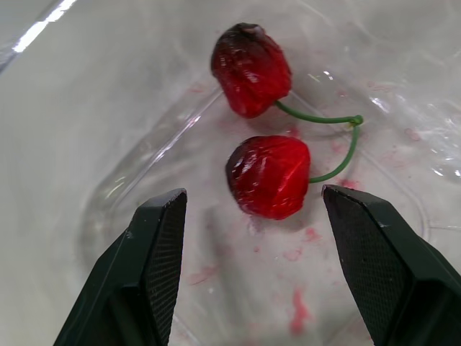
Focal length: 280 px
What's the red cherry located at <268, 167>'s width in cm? A grasp on the red cherry located at <268, 167> requires a jaw opening of about 2.9 cm.
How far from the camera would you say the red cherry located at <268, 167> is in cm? In this image, the depth of the red cherry located at <268, 167> is roughly 9.4 cm.
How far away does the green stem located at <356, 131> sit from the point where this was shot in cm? The z-distance from the camera to the green stem located at <356, 131> is 11.3 cm.
